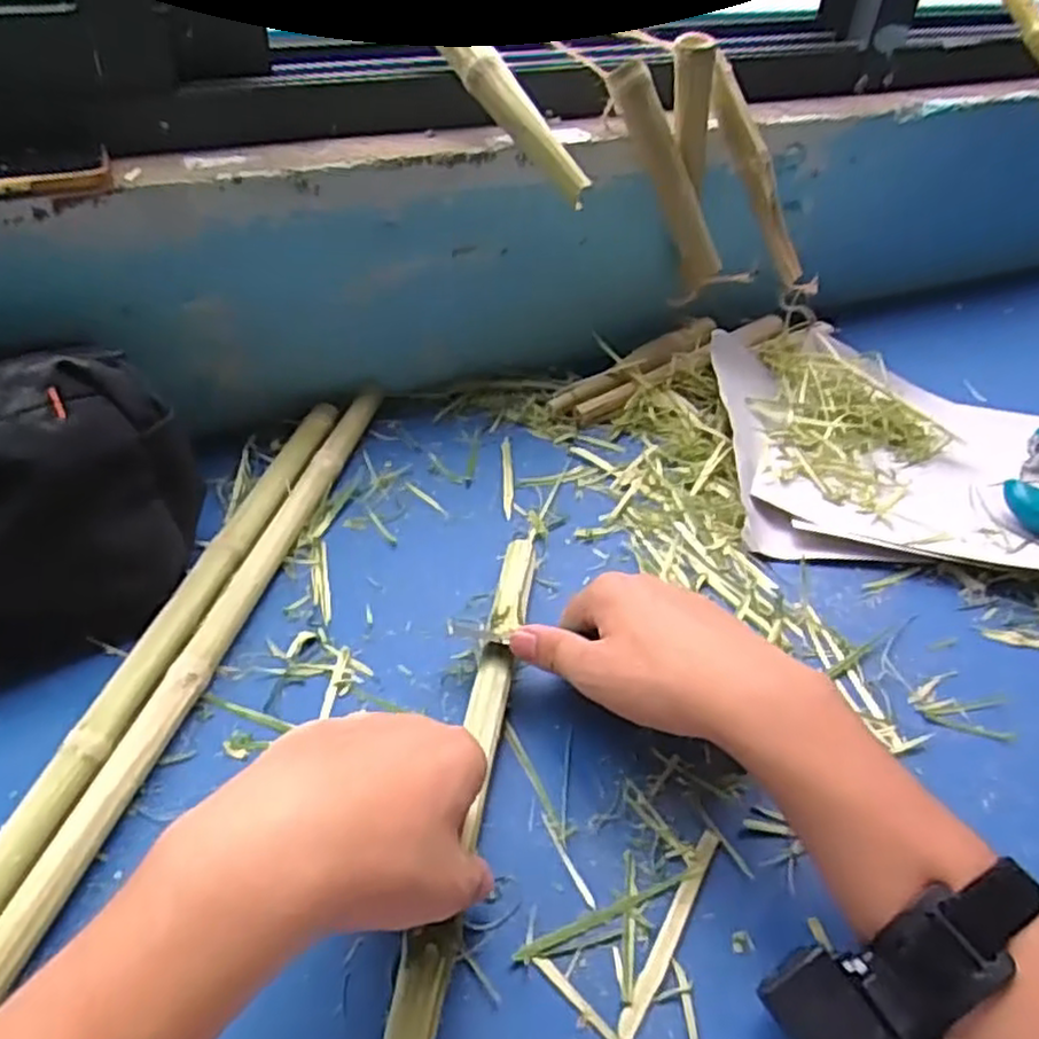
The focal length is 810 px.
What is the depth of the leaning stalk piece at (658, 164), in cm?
60.8
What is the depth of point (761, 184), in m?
0.623
